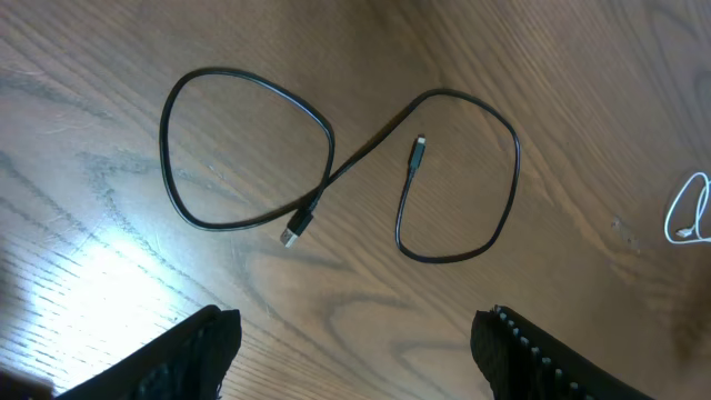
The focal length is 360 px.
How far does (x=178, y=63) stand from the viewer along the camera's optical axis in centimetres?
25.1

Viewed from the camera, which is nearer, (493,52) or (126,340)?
(126,340)

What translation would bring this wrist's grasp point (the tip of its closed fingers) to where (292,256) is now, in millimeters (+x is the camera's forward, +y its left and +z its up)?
(213, 55, -14)

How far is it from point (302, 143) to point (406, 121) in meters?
0.095

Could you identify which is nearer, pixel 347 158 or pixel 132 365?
pixel 132 365

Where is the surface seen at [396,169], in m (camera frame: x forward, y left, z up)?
(0.328, -0.034, 0.028)

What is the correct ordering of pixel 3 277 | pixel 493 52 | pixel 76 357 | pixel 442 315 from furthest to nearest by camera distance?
pixel 442 315 → pixel 493 52 → pixel 76 357 → pixel 3 277

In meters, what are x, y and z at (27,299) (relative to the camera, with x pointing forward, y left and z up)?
(0.246, 0.228, -0.068)

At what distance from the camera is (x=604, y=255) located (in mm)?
456

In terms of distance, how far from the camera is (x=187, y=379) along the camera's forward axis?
77mm

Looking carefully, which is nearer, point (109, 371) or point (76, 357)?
point (109, 371)

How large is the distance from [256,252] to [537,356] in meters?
0.255

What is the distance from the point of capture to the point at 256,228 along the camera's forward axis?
293 mm

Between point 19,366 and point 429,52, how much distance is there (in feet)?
1.295

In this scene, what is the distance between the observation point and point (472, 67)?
335 mm

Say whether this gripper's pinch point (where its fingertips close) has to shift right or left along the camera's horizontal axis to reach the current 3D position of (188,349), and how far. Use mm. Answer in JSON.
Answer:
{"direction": "left", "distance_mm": 35}

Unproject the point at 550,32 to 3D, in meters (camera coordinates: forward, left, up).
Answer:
(0.360, -0.193, 0.169)

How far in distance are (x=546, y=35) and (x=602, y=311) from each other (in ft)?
1.193

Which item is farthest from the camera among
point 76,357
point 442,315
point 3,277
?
point 442,315

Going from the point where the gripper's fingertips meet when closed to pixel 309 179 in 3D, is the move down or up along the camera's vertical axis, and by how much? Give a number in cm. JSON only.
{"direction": "up", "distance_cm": 5.1}

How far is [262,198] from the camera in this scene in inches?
11.41

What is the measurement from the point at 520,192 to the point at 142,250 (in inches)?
14.07

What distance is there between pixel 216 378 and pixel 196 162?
20.9 centimetres

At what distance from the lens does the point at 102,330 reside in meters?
0.267

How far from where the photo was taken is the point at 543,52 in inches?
14.24

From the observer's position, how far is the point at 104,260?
25.8 centimetres

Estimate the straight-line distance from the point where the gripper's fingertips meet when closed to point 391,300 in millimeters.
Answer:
268
